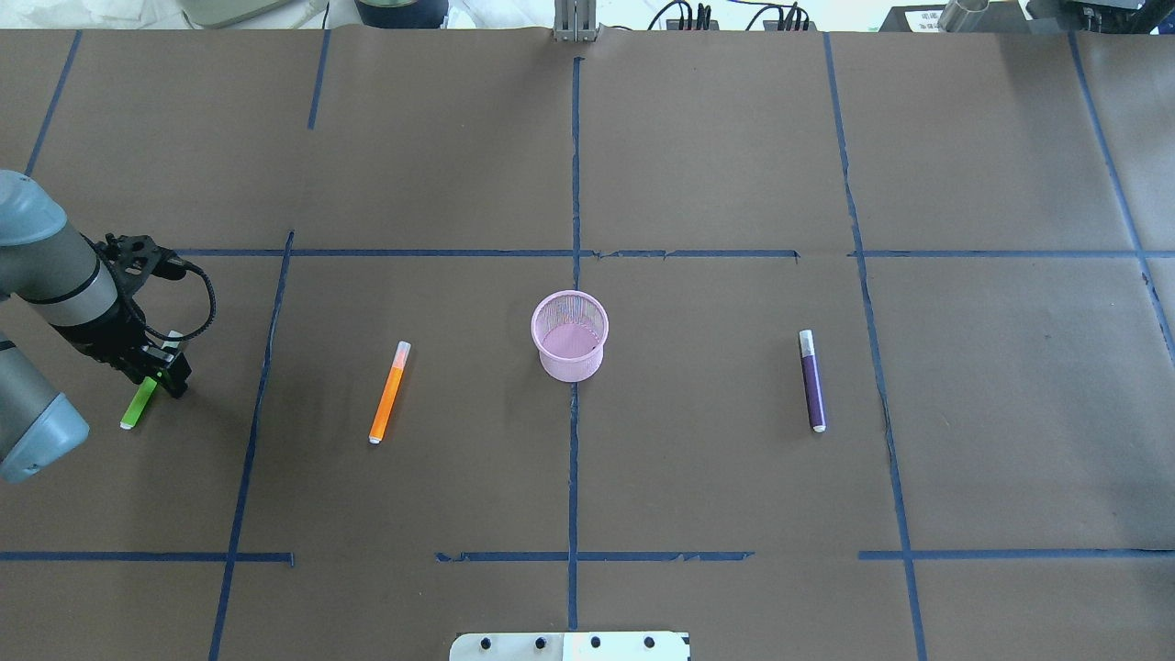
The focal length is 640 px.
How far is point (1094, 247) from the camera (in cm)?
90.4
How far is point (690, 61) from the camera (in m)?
1.025
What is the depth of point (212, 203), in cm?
92.5
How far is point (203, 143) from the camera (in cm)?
95.9
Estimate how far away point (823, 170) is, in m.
0.952
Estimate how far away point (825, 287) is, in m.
0.887
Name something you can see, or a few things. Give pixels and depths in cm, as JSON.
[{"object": "steel cup", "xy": [955, 17], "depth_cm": 108.0}, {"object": "blue pot with lid", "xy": [387, 14], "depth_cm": 109.6}, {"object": "aluminium frame post", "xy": [575, 20], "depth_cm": 98.9}, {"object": "purple highlighter pen", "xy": [813, 390], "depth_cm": 82.4}]
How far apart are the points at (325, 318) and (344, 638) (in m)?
0.395
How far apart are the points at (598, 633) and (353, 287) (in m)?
0.545
